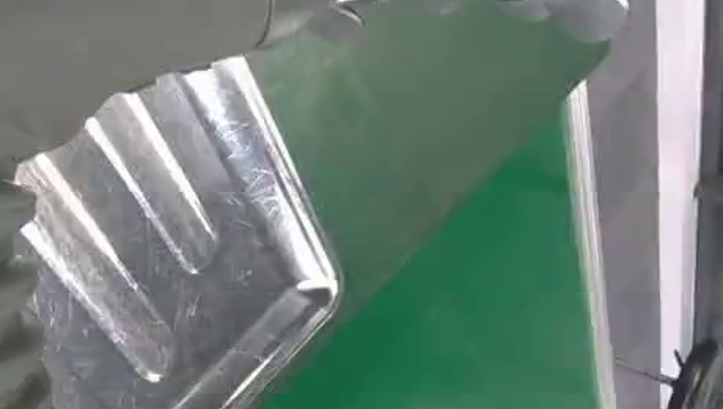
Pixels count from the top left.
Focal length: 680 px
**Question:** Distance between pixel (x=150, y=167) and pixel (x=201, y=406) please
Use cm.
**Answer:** 11.0 cm

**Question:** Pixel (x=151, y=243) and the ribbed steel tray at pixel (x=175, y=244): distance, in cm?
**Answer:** 1.1 cm

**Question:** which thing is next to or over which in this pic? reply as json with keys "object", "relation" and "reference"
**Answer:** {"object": "shiny ribbed tray-like piece", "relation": "over", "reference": "green surface"}

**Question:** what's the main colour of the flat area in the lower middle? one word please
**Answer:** green

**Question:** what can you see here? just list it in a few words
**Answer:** shiny ribbed tray-like piece, green surface, pale edge strip, dark round thing

